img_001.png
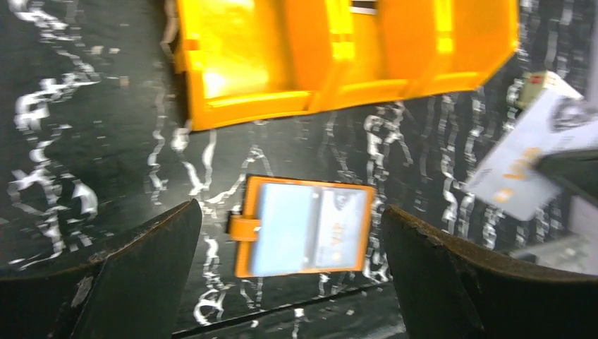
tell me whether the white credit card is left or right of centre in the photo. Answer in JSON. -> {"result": "right"}
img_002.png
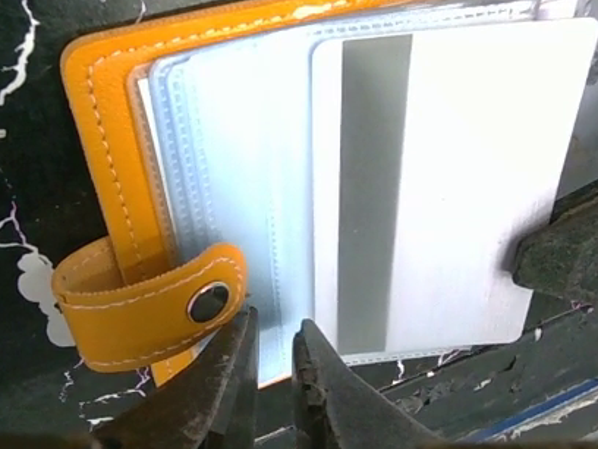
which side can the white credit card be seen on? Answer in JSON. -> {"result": "right"}
